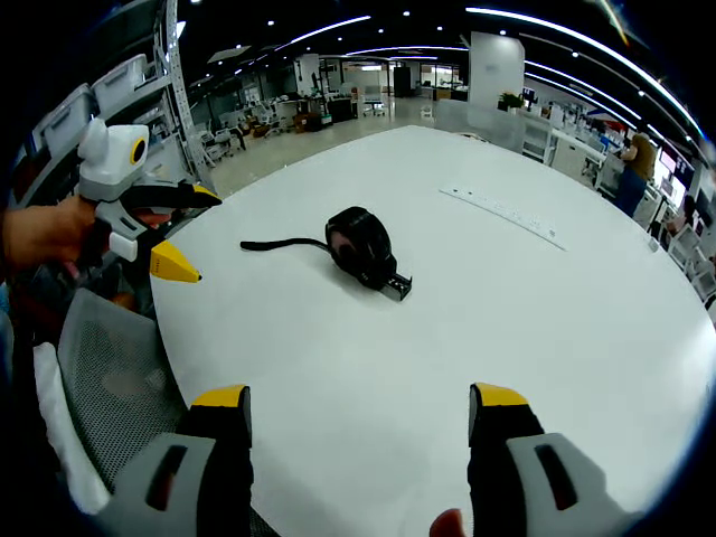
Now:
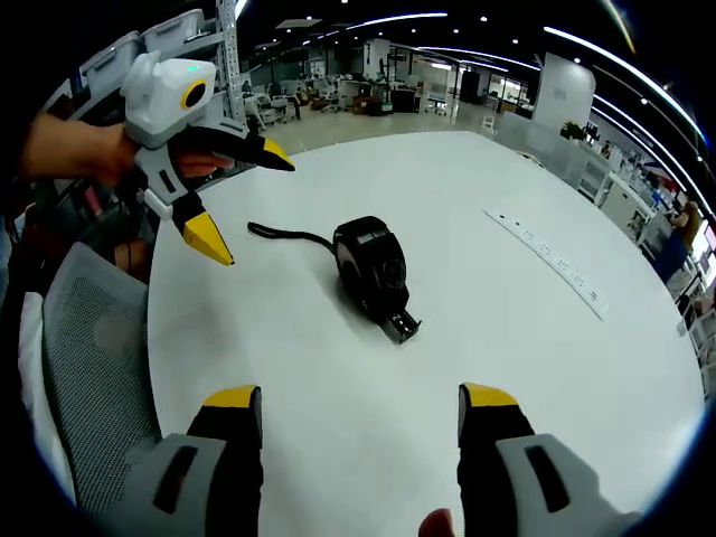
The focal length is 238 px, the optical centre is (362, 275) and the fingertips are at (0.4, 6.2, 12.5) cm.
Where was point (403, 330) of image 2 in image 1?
[401, 288]
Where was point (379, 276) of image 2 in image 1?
[373, 248]
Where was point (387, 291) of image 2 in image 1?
[381, 259]
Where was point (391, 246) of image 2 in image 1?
[374, 225]
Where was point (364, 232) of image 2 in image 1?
[352, 218]
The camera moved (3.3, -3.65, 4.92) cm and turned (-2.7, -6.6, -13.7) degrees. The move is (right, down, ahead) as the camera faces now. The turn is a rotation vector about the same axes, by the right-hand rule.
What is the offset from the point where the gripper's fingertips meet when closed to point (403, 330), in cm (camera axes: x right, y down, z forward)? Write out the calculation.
In image 1: (401, 288)
Lens distortion: small
With the camera's turn undone = (401, 288) rotated by (2.7, 6.6, 13.7) degrees = (426, 289)
Disparity in y = 289 - 330 = -41 px
Pixels from centre = 289 - 275 = 14 px
Depth = (focal length · move down - pixels from centre · move ahead) / disparity = (238 · (-3.65) - 14 · 4.92) / (-41) = (-868.7 - 68.88) / (-41) = -937.58 / (-41) = 22.9 cm
Right of the camera ≈ 4.1 cm
Down from the camera ≈ 5.4 cm
From the fingertips = (right, down, depth) - fingertips = (4.1, 5.4, 22.9) - (0.4, 6.2, 12.5) = (3.7, -0.8, 10.4) cm
Between the fingers? no
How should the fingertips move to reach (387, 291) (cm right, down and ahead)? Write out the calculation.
In image 1: (381, 259)
Lens distortion: small
With the camera's turn undone = (381, 259) rotated by (2.7, 6.6, 13.7) degrees = (414, 256)
Disparity in y = 256 - 291 = -35 px
Pixels from centre = 256 - 275 = -19 px
Depth = (focal length · move down - pixels from centre · move ahead) / disparity = (238 · (-3.65) - (-19) · 4.92) / (-35) = (-868.7 - (-93.48)) / (-35) = -775.22 / (-35) = 22.1 cm
Right of the camera = (x - centre x) · depth / focal length = (387 - 362) · 22.1 / 238 = 2.3 cm
Down from the camera = (y - centre y) · depth / focal length = (291 - 275) · 22.1 / 238 = 1.5 cm
From the fingertips = (right, down, depth) - fingertips = (2.3, 1.5, 22.1) - (0.4, 6.2, 12.5) = (1.9, -4.7, 9.6) cm
Between the fingers? no
